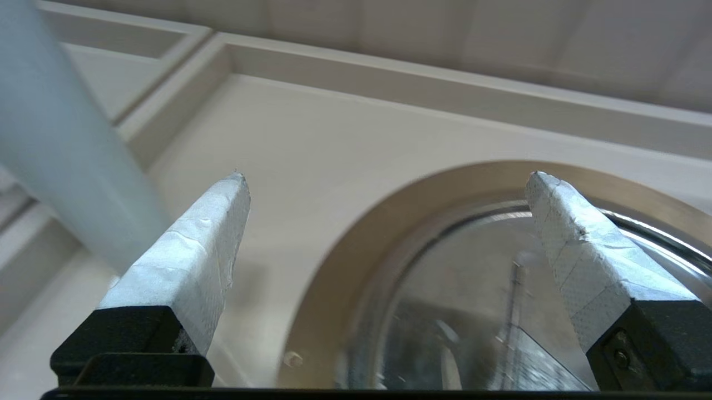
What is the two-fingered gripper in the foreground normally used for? It is used to grasp and hold objects.
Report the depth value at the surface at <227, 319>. 7.0 inches
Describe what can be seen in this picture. Two gripper fingers wrapped in silvery material are open above a pale surface with raised edges, with a round, reflective metal object on the right and a thick, pale tube on the left.
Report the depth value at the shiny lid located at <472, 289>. 7.5 inches
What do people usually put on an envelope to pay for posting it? A postage stamp
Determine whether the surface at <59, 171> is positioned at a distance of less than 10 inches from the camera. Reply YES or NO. YES
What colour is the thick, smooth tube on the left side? Pale blue-grey
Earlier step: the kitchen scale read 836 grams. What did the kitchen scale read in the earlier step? 836 grams
